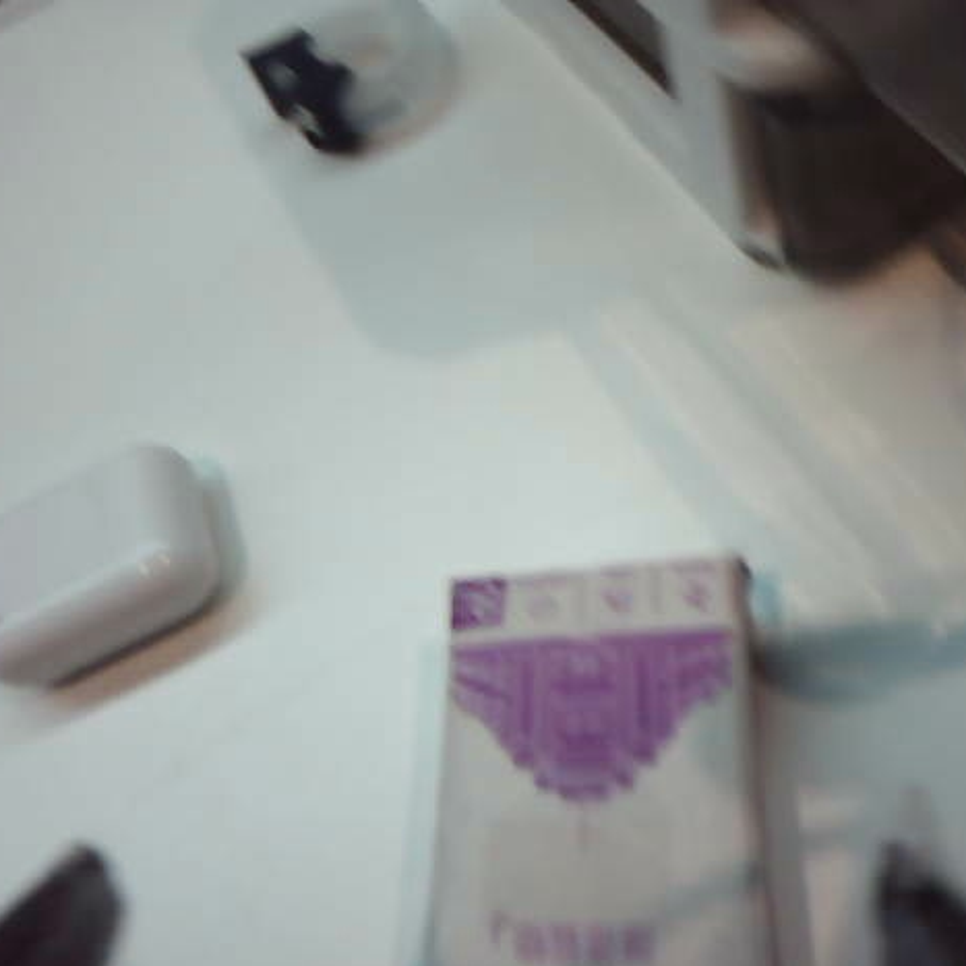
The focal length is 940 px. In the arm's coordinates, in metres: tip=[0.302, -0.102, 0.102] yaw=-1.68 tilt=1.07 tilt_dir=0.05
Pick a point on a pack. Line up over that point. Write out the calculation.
Pack: pixel (607, 809)
Spot straight below the gripper: (605, 934)
Offset right in the image ≈ 0.000 m
Offset up in the image ≈ 0.017 m
Image right, in the arm's axes = (cos(yaw), sin(yaw)) = (cos(-1.68), sin(-1.68)) = (-0.109, -0.994)
Image up, in the arm's axes = (-sin(yaw), cos(yaw)) = (0.994, -0.109)
Move = offset right · image right + offset up · image up = 0.000 · (-0.109, -0.994) + 0.017 · (0.994, -0.109) = (0.017, -0.002) m
Target = tip + move = (0.302, -0.102) + (0.017, -0.002) = (0.319, -0.104) m
Length of the move = √(0.017² + (-0.002)²) = 0.017 m
Lined up to begin with (within 0.02 m)? 0.017 < 0.02, so yes
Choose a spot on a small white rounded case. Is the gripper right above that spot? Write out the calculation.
Small white rounded case: pixel (98, 561)
Spot straight below the gripper: (605, 934)
Offset right in the image ≈ -0.112 m
Offset up in the image ≈ 0.073 m
Image right, in the arm's axes = (cos(yaw), sin(yaw)) = (cos(-1.68), sin(-1.68)) = (-0.109, -0.994)
Image up, in the arm's axes = (-sin(yaw), cos(yaw)) = (0.994, -0.109)
Move = offset right · image right + offset up · image up = -0.112 · (-0.109, -0.994) + 0.073 · (0.994, -0.109) = (0.085, 0.103) m
Target = tip + move = (0.302, -0.102) + (0.085, 0.103) = (0.387, 0.001) m
Length of the move = √(0.085² + 0.103²) = 0.134 m
Lined up (within 0.02 m)? 0.134 ≥ 0.02, so no
